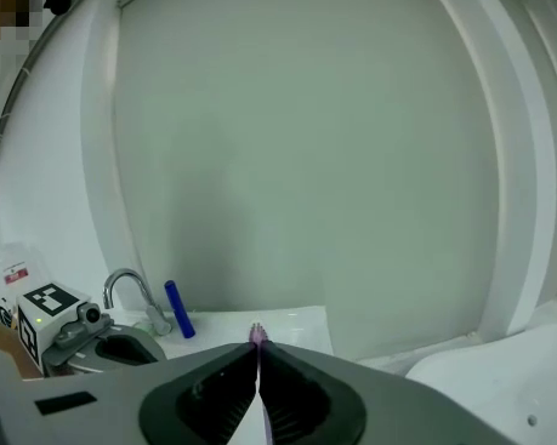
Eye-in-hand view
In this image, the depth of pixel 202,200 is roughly 23 in.
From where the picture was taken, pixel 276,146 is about 21 in away.
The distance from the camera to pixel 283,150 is 21 in.
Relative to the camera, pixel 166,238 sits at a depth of 25 in.
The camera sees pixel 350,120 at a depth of 20 in.
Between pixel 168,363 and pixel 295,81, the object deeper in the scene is pixel 295,81.
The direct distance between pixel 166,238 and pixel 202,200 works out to 9 in.
